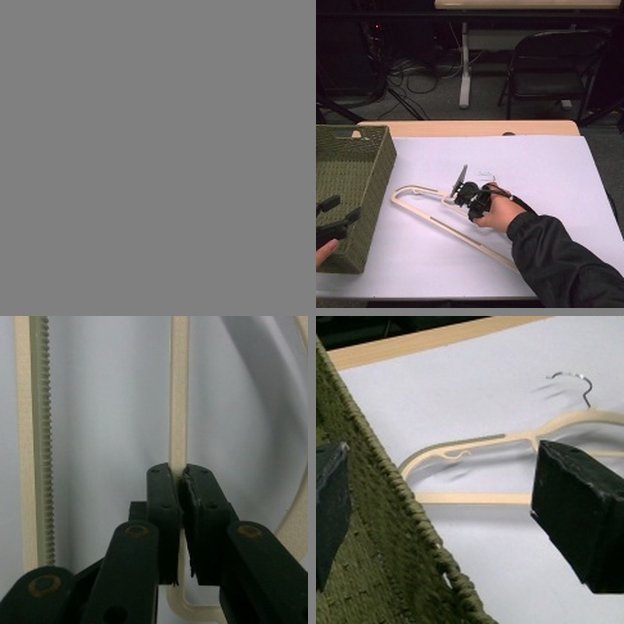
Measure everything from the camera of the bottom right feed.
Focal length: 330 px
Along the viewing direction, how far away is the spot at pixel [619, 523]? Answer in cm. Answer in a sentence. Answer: I'd say 8.1 cm.
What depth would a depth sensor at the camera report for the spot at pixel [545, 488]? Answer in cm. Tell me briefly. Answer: Maybe 10.4 cm.
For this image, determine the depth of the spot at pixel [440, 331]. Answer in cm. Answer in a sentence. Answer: The camera is 58.0 cm from the spot at pixel [440, 331].
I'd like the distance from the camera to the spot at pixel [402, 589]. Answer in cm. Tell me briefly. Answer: Roughly 21.6 cm.
